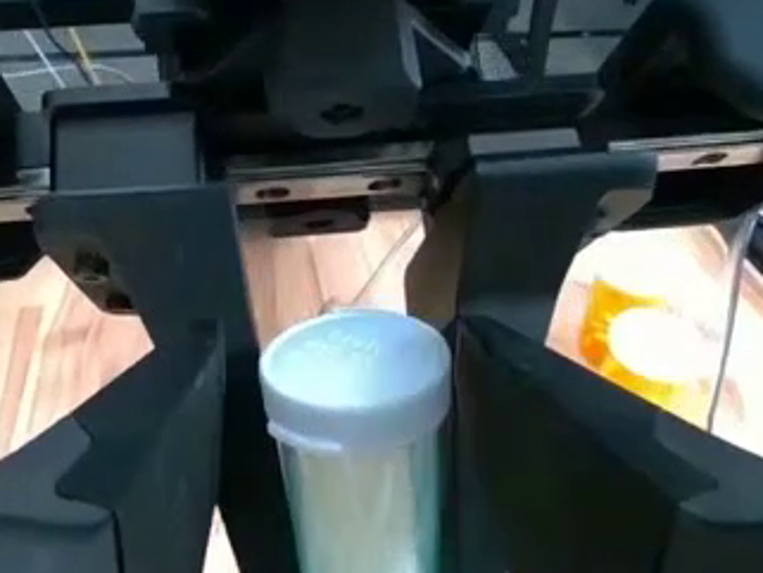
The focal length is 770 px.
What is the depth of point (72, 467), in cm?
6.3
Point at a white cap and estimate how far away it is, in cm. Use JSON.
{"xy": [355, 364], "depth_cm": 10.1}
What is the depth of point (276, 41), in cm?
11.8
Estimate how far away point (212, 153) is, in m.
0.13
